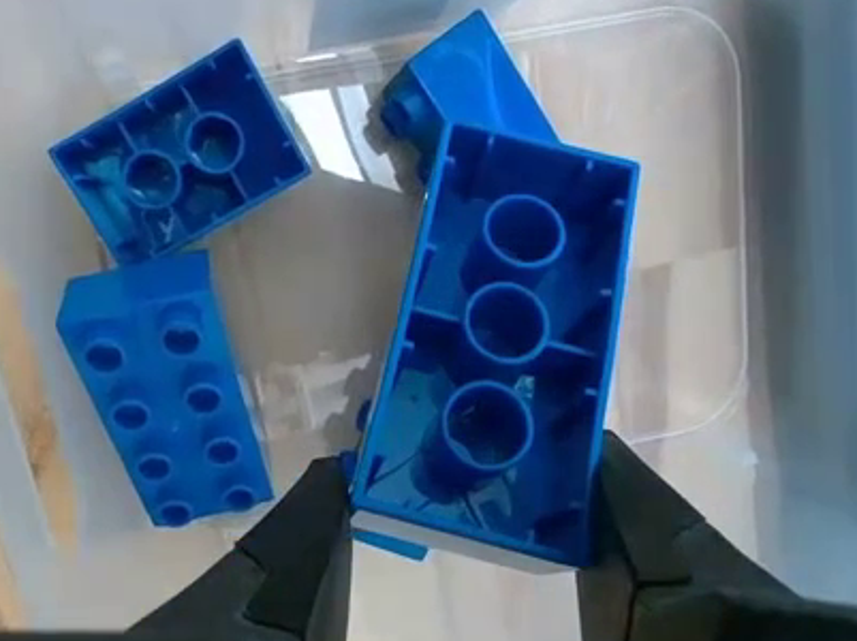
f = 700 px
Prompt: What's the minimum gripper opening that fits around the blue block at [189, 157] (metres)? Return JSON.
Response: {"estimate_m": 0.031}

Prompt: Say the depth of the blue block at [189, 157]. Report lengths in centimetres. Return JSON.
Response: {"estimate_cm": 15.0}

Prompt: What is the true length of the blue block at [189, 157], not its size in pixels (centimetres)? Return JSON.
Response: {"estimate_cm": 4.7}

